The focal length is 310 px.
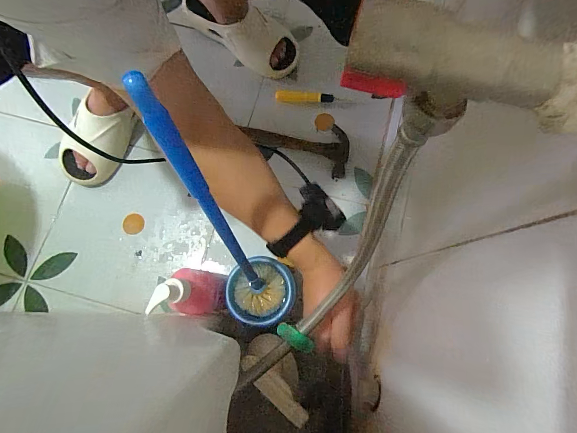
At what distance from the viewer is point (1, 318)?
52.4 centimetres

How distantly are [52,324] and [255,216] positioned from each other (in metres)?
0.446

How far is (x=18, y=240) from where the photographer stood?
58.3 cm

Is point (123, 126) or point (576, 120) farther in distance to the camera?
point (123, 126)

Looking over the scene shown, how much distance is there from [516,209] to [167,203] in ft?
1.796

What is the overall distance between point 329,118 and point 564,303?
0.538m

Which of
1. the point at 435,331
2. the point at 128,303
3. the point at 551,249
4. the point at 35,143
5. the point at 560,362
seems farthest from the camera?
the point at 35,143

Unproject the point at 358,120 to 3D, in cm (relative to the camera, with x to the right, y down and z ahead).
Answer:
(13.7, -18.8, 61.1)

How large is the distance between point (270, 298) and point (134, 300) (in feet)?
0.870

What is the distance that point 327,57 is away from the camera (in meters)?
0.633

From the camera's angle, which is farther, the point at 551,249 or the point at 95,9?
the point at 95,9

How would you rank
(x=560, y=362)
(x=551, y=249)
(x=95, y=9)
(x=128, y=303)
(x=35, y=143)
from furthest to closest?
(x=35, y=143)
(x=128, y=303)
(x=95, y=9)
(x=551, y=249)
(x=560, y=362)

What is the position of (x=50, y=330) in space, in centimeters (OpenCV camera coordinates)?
(-40.9, 19.5, 53.7)

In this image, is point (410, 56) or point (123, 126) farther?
point (123, 126)

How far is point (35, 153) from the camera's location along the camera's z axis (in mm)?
620

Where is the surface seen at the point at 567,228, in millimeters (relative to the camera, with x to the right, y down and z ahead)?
(133, 6, 149)

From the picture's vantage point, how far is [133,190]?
60.1cm

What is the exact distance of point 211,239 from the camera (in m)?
0.583

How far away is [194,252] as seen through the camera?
582mm

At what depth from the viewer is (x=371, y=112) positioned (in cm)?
61.2

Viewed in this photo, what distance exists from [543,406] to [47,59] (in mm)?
386

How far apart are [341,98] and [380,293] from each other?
398 mm

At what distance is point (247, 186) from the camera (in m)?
0.370
